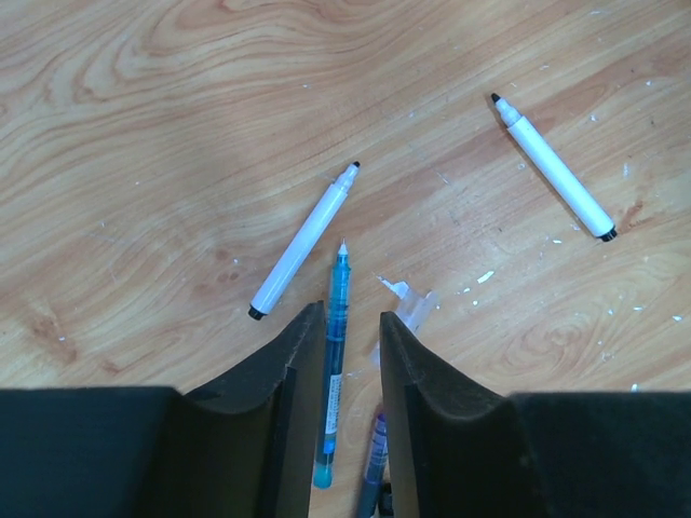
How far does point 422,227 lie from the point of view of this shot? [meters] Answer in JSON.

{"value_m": 0.198}

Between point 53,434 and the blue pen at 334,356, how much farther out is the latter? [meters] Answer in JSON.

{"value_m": 0.165}

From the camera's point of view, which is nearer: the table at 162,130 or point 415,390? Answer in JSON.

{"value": "point 415,390"}

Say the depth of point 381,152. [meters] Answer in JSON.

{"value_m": 0.193}

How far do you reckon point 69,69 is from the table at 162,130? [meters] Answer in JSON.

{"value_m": 0.047}

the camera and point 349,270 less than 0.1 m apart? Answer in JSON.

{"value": false}

